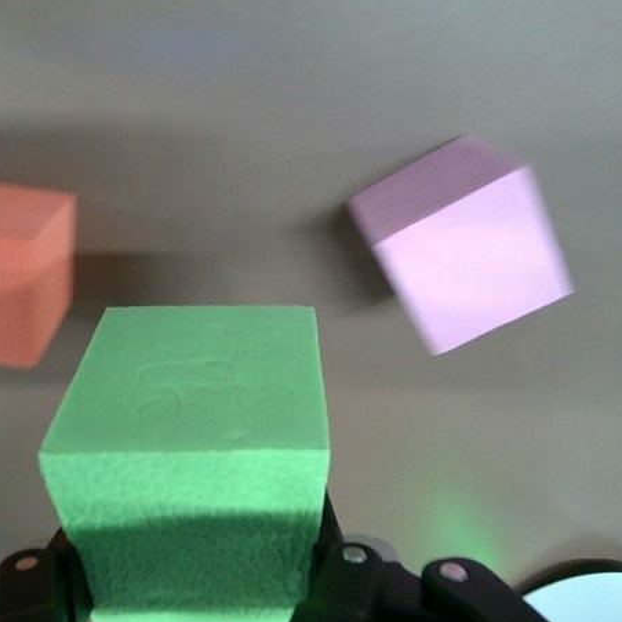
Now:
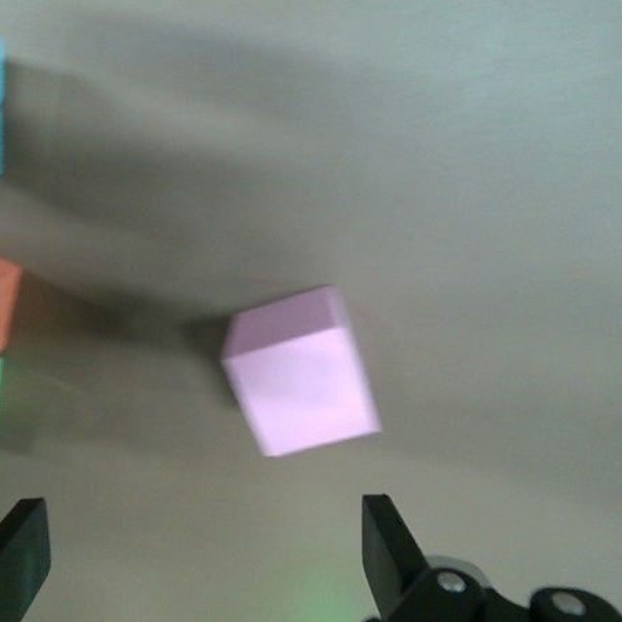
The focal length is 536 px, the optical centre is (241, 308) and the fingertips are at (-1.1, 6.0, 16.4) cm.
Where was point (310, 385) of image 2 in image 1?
[484, 254]
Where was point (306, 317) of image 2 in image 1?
[458, 173]
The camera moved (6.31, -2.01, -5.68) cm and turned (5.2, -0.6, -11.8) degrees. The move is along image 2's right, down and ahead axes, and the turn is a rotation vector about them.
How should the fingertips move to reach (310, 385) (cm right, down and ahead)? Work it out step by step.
Match in image 1: (484, 254)
Lens distortion: small
Corrected for the turn = (484, 254) rotated by (-5.2, 0.6, 11.8) degrees = (492, 354)
Shift in x = 492 − 310 = 182 px
Pixels from centre = 492 − 241 = 251 px
Depth = (focal length × move right − pixels from centre × move ahead) / shift = (536 × 6.31 − 251 × (-5.68)) / 182 = (3382.16 − (-1425.68)) / 182 = 4807.84 / 182 = 26.4 cm
Right of the camera = (x − centre x) × depth / focal length = (310 − 241) × 26.4 / 536 = 3.4 cm
Down from the camera = (y − centre y) × depth / focal length = (385 − 308) × 26.4 / 536 = 3.8 cm
From the fingertips = (right, down, depth) − fingertips = (3.4, 3.8, 26.4) − (-1.1, 6.0, 16.4) = (4.5, -2.2, 10.0) cm
Between the fingers? no
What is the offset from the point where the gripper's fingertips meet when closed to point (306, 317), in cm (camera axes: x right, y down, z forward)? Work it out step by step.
Match in image 1: (458, 173)
Lens distortion: small
Corrected for the turn = (458, 173) rotated by (-5.2, 0.6, 11.8) degrees = (479, 270)
Shift in x = 479 − 306 = 173 px
Pixels from centre = 479 − 241 = 238 px
Depth = (focal length × move right − pixels from centre × move ahead) / shift = (536 × 6.31 − 238 × (-5.68)) / 173 = (3382.16 − (-1351.84)) / 173 = 4734 / 173 = 27.4 cm
Right of the camera = (x − centre x) × depth / focal length = (306 − 241) × 27.4 / 536 = 3.3 cm
Down from the camera = (y − centre y) × depth / focal length = (317 − 308) × 27.4 / 536 = 0.5 cm
From the fingertips = (right, down, depth) − fingertips = (3.3, 0.5, 27.4) − (-1.1, 6.0, 16.4) = (4.4, -5.5, 11.0) cm
Between the fingers? no
